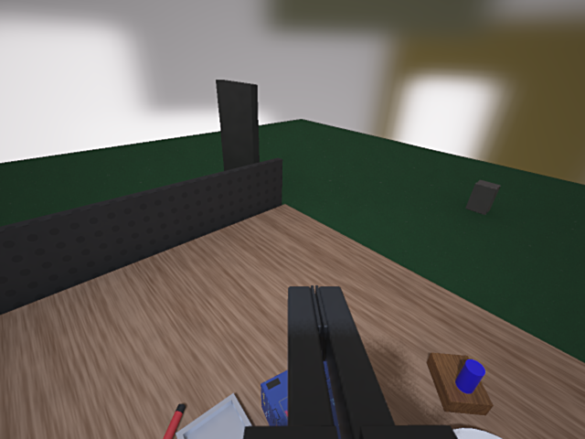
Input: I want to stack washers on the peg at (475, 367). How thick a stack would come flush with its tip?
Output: ~0.039 m.
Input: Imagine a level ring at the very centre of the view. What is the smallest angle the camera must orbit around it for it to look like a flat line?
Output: ~30 degrees.
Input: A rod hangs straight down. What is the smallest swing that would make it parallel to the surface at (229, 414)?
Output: ~89 degrees.
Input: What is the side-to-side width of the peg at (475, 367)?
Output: ~0.021 m.
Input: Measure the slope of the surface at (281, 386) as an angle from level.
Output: ~0 degrees.
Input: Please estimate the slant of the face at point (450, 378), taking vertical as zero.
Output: ~89 degrees.
